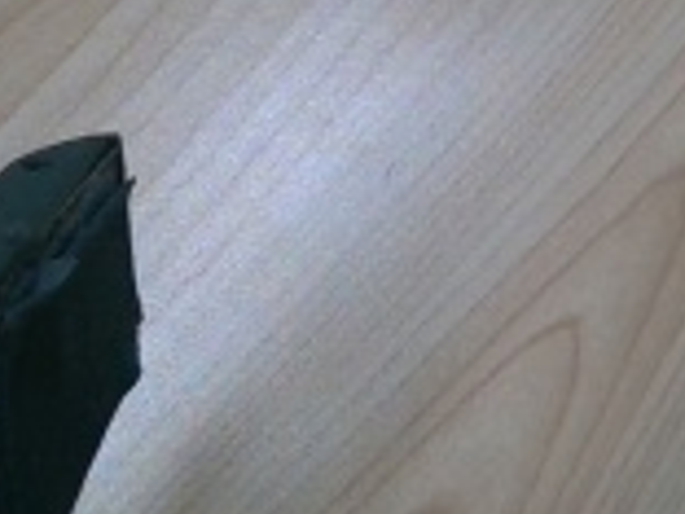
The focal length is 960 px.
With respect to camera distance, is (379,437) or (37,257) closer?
(37,257)

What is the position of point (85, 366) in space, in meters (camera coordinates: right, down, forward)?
(-0.025, 0.011, 0.094)

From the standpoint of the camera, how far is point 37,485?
8.4 centimetres

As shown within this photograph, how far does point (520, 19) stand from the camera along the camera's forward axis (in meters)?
0.187

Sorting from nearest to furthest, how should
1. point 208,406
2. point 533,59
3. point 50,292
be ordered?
1. point 50,292
2. point 208,406
3. point 533,59

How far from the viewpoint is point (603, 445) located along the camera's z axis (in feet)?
0.518

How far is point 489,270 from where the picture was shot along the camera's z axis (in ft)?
0.547

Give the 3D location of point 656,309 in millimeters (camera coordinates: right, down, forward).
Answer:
(56, 9, 168)

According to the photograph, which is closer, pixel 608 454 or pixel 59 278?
pixel 59 278

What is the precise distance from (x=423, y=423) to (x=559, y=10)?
0.089 meters

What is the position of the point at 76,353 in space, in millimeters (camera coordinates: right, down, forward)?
(-25, 9, 91)

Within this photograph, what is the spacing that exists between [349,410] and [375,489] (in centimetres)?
1.3

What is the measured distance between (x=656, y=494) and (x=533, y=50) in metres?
0.085

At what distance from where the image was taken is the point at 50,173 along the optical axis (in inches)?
3.71

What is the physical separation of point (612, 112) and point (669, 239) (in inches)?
1.08

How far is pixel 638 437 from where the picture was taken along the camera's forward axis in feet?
0.521

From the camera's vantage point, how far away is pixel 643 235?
0.566 feet

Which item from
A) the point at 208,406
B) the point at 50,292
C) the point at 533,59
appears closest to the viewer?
the point at 50,292

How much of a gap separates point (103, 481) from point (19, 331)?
76 mm

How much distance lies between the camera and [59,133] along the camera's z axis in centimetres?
16.8

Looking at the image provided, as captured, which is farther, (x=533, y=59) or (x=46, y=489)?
(x=533, y=59)

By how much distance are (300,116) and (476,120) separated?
1.29 inches

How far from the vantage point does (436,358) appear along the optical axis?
6.31 inches
